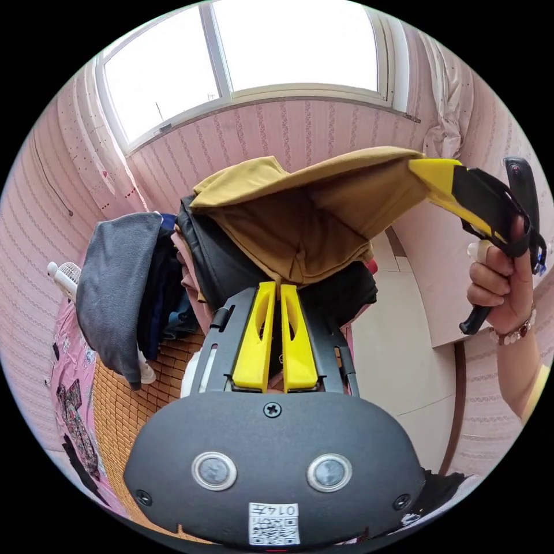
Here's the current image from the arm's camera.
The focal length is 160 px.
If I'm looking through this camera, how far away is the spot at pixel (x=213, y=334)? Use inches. 3.0 inches
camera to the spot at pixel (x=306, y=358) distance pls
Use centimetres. 6.9 centimetres
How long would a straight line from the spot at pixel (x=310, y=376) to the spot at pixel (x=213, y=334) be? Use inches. 2.0 inches
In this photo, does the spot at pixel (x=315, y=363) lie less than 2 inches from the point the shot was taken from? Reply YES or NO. NO
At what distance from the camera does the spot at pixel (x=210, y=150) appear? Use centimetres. 77.2 centimetres
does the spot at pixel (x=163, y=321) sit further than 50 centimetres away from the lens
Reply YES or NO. NO
